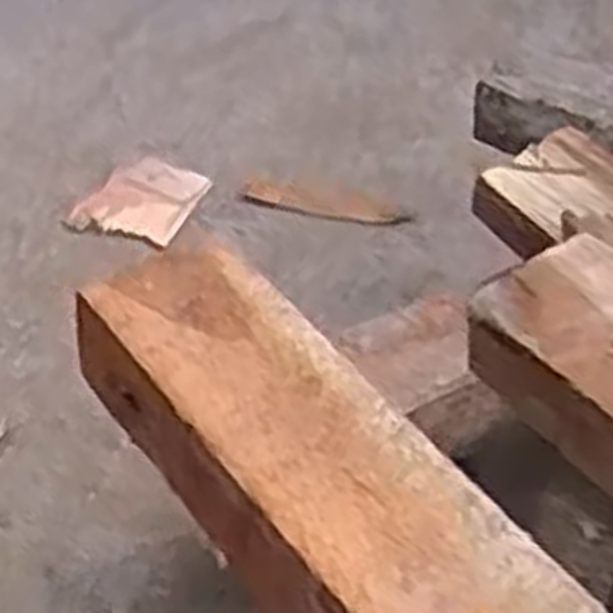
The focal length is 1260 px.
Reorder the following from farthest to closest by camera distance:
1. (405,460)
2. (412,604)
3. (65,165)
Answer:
(65,165)
(405,460)
(412,604)

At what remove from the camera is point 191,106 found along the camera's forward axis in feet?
3.198

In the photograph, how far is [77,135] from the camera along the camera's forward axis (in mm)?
890

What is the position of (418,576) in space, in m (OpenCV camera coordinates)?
(0.029, 0.069, 0.331)

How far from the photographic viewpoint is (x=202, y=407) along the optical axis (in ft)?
1.194

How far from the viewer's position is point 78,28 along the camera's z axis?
3.474 ft

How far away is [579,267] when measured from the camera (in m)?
0.446

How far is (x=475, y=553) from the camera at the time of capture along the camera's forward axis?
0.339 metres

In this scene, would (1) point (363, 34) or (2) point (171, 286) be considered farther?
(1) point (363, 34)

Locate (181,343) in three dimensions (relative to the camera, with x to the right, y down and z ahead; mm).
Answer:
(-38, 11, 381)

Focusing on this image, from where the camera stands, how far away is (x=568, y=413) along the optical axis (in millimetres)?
414

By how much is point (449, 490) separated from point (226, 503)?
62mm

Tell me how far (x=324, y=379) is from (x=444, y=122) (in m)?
0.664

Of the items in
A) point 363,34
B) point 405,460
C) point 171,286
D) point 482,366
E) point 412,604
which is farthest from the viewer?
point 363,34

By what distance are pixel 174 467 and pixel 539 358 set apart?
126mm

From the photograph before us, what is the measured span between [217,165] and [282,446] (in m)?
0.583

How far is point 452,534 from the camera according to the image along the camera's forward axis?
34.3 centimetres

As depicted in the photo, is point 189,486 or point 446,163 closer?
point 189,486

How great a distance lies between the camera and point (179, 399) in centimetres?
36.6

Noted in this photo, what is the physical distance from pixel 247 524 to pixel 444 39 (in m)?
0.899

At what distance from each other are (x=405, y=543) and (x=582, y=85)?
44.0 cm

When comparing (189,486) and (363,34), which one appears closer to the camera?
(189,486)

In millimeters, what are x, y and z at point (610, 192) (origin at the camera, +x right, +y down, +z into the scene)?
(147, -55, 613)
